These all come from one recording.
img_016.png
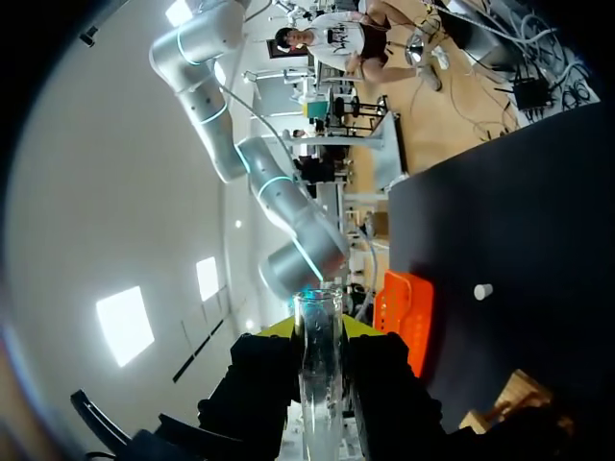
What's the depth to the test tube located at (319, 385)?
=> 0.09 m
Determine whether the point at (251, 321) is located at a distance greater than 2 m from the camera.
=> Yep
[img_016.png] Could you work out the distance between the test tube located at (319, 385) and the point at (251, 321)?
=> 5.12 m
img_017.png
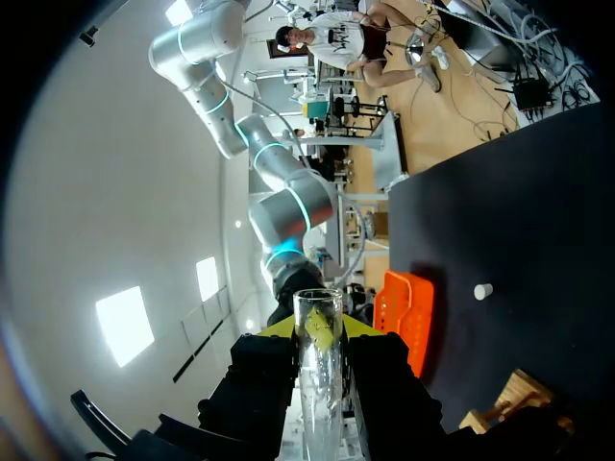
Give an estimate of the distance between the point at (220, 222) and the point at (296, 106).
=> 3.73 m
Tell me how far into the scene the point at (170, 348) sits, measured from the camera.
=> 1.60 m
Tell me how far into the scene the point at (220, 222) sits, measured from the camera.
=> 3.48 m
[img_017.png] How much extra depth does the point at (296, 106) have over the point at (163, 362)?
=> 3.26 m
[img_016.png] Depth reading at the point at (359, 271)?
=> 3.72 m
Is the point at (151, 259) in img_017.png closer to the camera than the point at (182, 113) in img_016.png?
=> Yep
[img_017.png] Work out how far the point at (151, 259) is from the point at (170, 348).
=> 1.02 m
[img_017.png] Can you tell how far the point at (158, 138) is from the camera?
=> 1.55 m
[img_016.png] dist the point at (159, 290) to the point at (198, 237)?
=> 1.16 m
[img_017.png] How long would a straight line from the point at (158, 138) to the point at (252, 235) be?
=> 3.60 m
